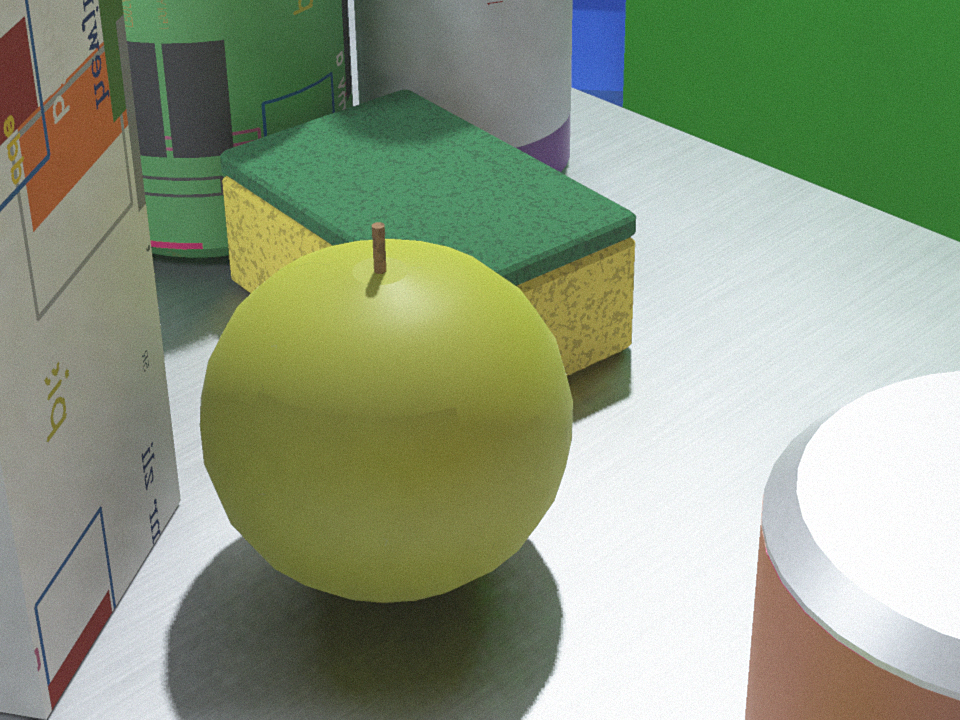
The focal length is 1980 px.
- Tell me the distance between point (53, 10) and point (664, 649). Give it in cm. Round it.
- 17 cm
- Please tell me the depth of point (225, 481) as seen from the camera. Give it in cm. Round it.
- 39 cm
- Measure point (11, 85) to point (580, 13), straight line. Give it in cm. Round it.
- 136 cm
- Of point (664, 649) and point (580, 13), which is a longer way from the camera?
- point (580, 13)
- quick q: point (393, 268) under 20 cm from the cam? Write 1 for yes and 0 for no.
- 0
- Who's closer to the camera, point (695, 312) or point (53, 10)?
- point (53, 10)
